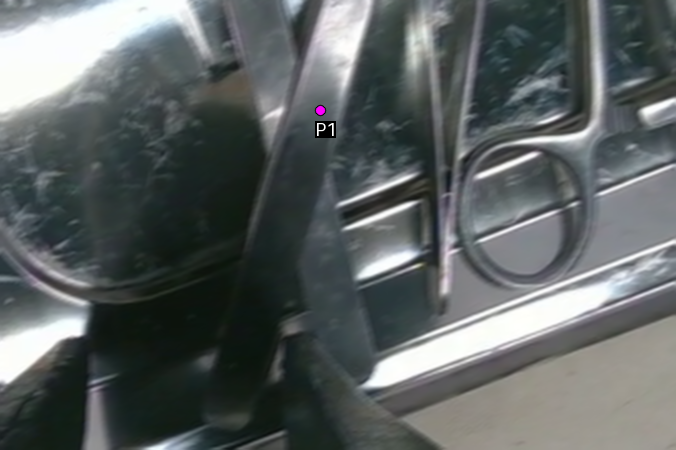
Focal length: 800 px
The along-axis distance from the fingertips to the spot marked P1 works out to 2.8 cm.
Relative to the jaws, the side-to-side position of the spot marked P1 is 2.4 cm to the right.
